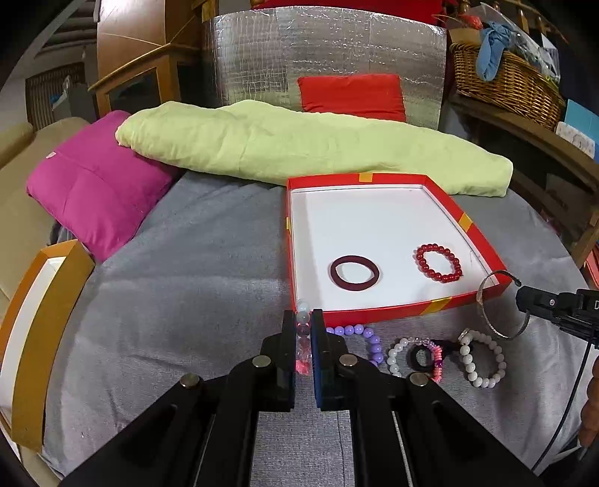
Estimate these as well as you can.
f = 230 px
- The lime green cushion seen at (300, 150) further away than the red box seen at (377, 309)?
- yes
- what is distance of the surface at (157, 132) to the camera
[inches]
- 12.3 inches
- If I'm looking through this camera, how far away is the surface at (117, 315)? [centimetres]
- 21.3 centimetres
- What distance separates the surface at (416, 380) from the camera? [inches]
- 2.5 inches
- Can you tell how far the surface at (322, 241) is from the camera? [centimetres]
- 28.9 centimetres
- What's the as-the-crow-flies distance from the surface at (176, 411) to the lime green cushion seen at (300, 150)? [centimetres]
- 38.6 centimetres
